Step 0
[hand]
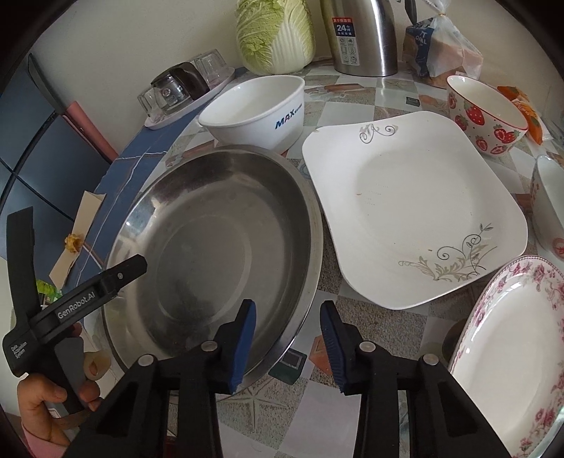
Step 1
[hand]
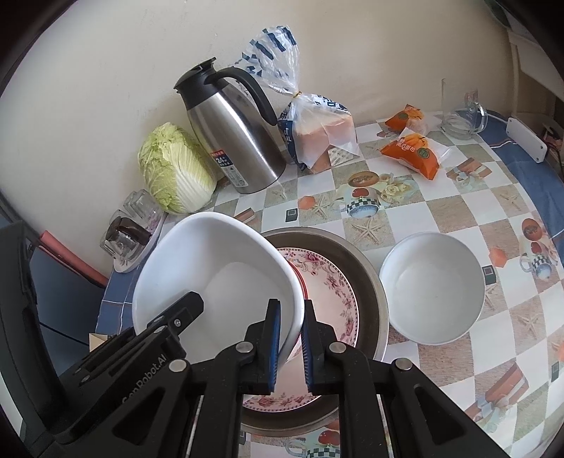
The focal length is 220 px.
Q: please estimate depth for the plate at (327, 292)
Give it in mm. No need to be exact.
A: 224 mm.
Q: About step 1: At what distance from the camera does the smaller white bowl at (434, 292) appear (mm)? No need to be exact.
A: Roughly 196 mm.
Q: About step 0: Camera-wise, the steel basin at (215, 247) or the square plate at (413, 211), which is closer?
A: The square plate is in front.
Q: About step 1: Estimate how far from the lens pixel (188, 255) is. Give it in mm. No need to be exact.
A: Roughly 137 mm.
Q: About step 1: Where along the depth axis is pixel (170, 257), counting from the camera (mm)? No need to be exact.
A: It's roughly 129 mm from the lens.
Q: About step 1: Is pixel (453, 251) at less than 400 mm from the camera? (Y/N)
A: Y.
